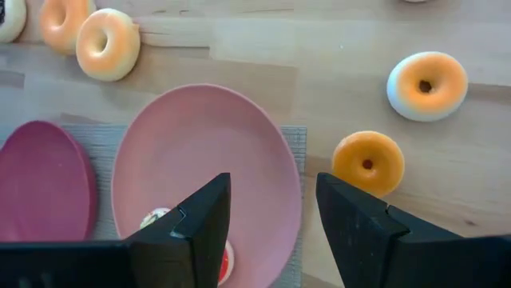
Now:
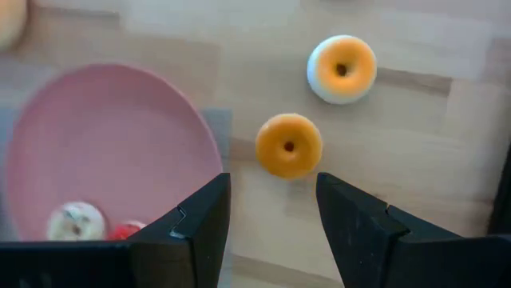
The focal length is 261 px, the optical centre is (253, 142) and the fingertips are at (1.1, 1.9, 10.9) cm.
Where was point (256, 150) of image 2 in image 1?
[333, 167]
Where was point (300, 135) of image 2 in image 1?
[379, 153]
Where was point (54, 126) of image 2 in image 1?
[152, 141]
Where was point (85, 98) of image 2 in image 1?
[178, 117]
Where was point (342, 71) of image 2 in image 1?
[427, 88]
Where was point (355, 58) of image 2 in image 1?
[442, 74]
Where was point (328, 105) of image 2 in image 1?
[412, 122]
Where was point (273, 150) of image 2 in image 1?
[350, 168]
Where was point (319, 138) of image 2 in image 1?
[401, 157]
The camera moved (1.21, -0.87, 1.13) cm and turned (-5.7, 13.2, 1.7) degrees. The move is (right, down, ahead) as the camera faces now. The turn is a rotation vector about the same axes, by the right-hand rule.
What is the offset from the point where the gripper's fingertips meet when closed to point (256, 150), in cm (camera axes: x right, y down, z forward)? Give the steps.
Same point in image 1: (333, 167)
Lens distortion: small
With the camera's turn undone = (333, 167) rotated by (5.7, -13.2, -1.7) degrees = (271, 139)
Shift in x = 271 - 256 = 15 px
Pixels from centre = 271 - 253 = 18 px
Depth = (focal length · move right - pixels from centre · move ahead) / shift = (261 · 1.21 - 18 · 1.13) / 15 = (315.81 - 20.34) / 15 = 295.47 / 15 = 19.7 cm
Right of the camera = (x - centre x) · depth / focal length = (256 - 253) · 19.7 / 261 = 0.2 cm
Down from the camera = (y - centre y) · depth / focal length = (150 - 142) · 19.7 / 261 = 0.6 cm
From the fingertips = (right, down, depth) - fingertips = (0.2, 0.6, 19.7) - (1.1, 1.9, 10.9) = (-0.9, -1.3, 8.8) cm
Between the fingers? no
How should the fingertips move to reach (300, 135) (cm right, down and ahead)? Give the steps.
Same point in image 1: (379, 153)
Lens distortion: small, but there's too little parallax to triangulate reliably
Depth by eye ≈ 19.2 cm
Right of the camera = (x - centre x) · depth / focal length = (300 - 253) · 19.2 / 261 = 3.5 cm
Down from the camera = (y - centre y) · depth / focal length = (135 - 142) · 19.2 / 261 = -0.5 cm
From the fingertips = (right, down, depth) - fingertips = (3.5, -0.5, 19.2) - (1.1, 1.9, 10.9) = (2.4, -2.4, 8.3) cm
Between the fingers? no
